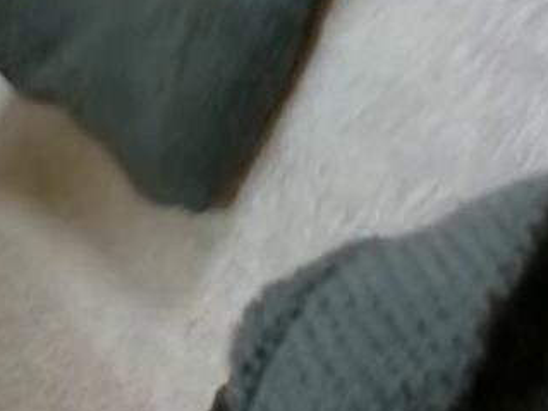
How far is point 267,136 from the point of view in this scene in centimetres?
35.0

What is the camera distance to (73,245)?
1.314 feet

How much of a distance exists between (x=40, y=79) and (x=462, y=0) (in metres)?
0.16

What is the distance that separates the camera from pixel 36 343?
401mm

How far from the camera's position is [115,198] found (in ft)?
1.28

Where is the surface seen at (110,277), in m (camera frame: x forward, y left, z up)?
(0.383, 0.060, -0.027)

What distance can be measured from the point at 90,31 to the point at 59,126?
0.180ft

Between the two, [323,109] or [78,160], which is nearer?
[323,109]

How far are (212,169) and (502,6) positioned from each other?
103 millimetres

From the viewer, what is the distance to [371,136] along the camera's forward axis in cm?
32.5

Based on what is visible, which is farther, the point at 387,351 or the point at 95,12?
the point at 95,12

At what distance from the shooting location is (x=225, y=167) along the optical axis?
343mm

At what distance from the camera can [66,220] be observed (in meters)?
0.41

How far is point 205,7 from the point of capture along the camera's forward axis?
1.107ft

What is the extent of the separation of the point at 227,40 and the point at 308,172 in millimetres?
49

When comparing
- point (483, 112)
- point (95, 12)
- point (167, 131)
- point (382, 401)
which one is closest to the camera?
point (382, 401)

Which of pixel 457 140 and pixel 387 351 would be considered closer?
pixel 387 351

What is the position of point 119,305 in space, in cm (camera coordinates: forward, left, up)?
(37.8, 5.6, -3.6)

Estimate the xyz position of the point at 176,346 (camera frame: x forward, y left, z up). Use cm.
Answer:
(35.6, 3.3, -4.8)

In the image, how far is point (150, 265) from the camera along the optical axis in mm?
372

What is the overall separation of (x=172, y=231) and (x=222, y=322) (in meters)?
0.04

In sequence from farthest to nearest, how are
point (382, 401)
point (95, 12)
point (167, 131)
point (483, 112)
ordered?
point (95, 12) > point (167, 131) > point (483, 112) > point (382, 401)

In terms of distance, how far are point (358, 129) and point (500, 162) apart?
5.1 centimetres
